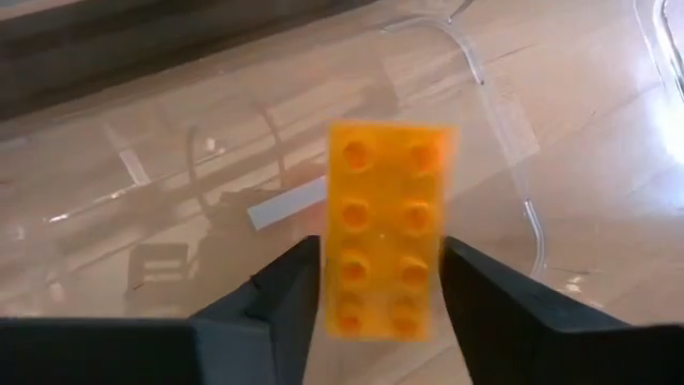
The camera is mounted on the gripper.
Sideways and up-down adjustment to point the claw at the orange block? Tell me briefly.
Roughly 0.0 inches right and 0.6 inches up.

